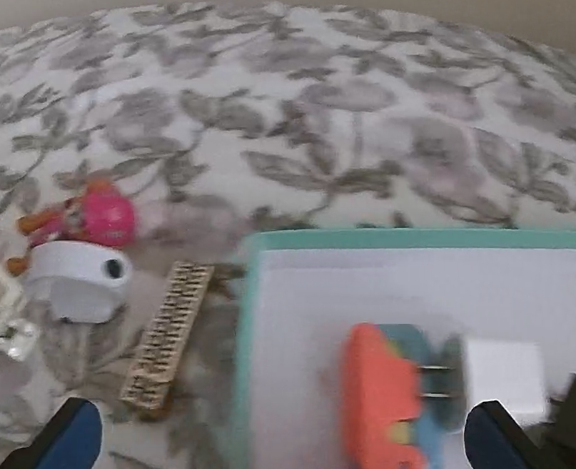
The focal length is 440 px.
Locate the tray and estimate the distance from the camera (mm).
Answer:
(479, 239), 210 mm

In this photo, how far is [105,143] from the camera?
296 millimetres

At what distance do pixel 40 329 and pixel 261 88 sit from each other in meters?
0.229

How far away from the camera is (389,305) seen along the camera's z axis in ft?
0.704

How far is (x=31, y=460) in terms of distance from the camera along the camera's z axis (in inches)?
2.75

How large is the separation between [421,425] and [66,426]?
13.6 centimetres

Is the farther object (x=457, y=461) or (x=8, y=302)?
(x=8, y=302)

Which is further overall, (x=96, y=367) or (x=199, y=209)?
(x=199, y=209)

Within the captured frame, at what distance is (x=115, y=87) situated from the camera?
13.16 inches

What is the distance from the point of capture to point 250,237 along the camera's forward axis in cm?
24.5

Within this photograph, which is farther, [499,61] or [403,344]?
[499,61]

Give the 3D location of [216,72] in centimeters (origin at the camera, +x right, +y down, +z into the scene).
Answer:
(-5.7, -13.2, 33.7)

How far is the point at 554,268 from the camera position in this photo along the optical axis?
0.220 metres

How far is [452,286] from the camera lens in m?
0.218

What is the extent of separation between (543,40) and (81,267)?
1.640 ft

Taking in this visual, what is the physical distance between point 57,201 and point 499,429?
0.285 meters

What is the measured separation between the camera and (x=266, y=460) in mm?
175

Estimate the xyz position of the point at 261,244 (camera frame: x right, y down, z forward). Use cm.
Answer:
(-1.3, 0.5, 21.0)
